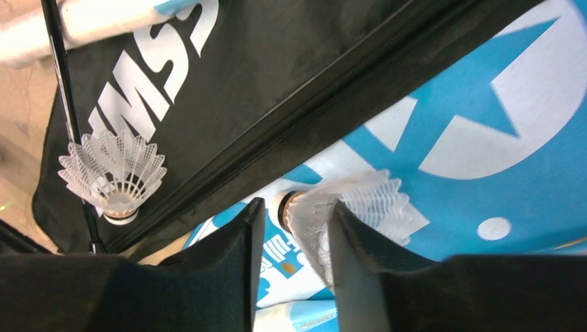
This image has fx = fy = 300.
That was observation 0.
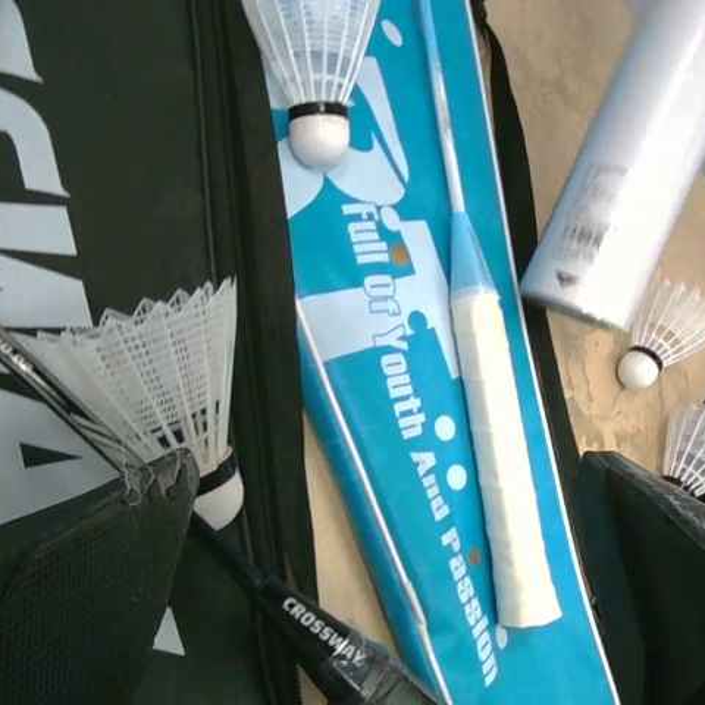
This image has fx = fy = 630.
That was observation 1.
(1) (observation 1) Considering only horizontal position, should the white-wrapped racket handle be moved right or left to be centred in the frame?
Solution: left
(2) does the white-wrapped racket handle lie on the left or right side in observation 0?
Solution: left
